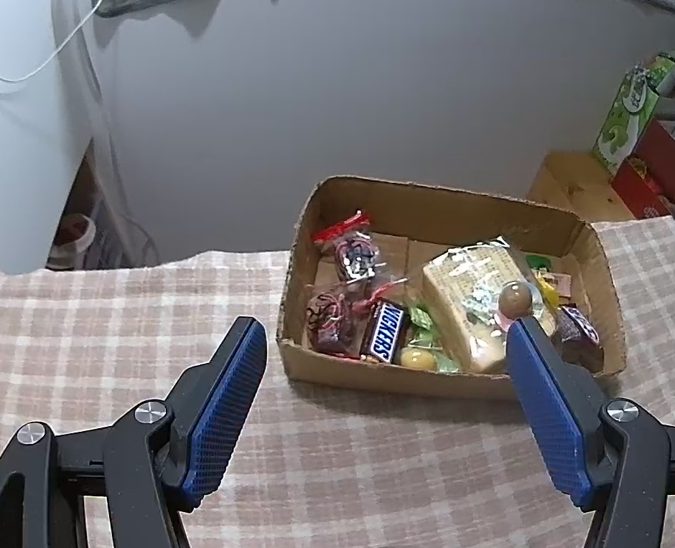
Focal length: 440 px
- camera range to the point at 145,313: 35.6 centimeters
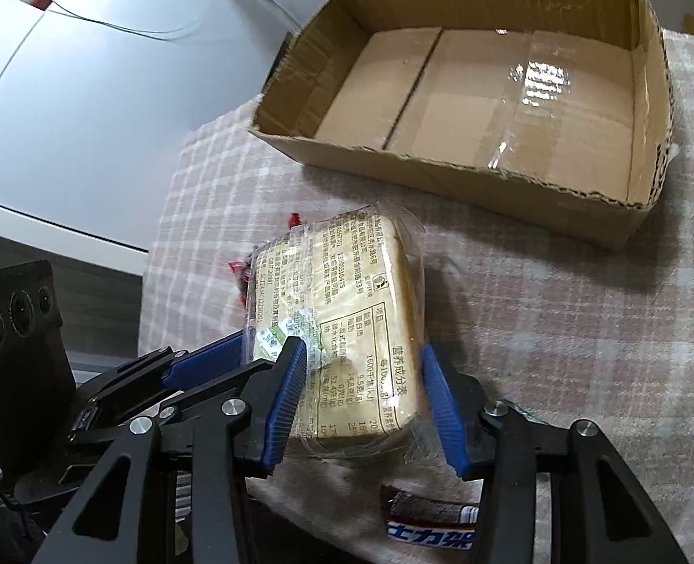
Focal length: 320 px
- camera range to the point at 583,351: 13.0 centimeters
